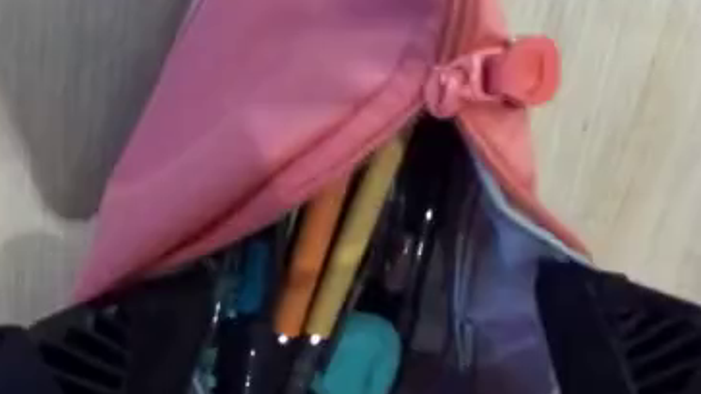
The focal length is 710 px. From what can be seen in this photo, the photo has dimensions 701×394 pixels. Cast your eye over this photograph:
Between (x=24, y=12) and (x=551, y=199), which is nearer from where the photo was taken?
(x=24, y=12)

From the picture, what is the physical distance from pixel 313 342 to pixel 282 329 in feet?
0.043

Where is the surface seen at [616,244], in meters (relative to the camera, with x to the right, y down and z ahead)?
(0.122, 0.022, 0.320)

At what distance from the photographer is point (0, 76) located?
0.214 metres

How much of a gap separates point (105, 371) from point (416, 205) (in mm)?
119

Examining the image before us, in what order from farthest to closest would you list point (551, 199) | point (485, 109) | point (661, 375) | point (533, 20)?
point (551, 199) → point (533, 20) → point (485, 109) → point (661, 375)

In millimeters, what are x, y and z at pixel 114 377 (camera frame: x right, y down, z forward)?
(-47, 36, 139)

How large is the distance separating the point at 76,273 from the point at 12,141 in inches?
1.88

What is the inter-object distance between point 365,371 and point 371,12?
0.437 feet

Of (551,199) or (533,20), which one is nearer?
(533,20)

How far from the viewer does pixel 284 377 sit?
239 millimetres

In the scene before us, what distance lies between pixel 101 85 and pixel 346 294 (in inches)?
4.02

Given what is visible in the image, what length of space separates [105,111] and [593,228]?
0.684 feet

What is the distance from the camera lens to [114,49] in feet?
0.729

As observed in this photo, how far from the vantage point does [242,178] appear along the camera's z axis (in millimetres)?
191

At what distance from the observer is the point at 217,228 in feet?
0.646

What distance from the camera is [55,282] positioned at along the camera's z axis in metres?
0.238

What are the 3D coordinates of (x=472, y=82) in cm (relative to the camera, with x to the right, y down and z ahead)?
(2.9, -2.7, 16.8)

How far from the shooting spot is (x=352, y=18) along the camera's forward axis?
0.170 metres

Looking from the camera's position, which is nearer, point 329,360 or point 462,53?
point 462,53

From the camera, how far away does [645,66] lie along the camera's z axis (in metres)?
0.293

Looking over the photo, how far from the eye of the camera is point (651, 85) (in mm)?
298

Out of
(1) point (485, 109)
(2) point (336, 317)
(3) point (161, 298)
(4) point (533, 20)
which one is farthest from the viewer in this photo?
(4) point (533, 20)
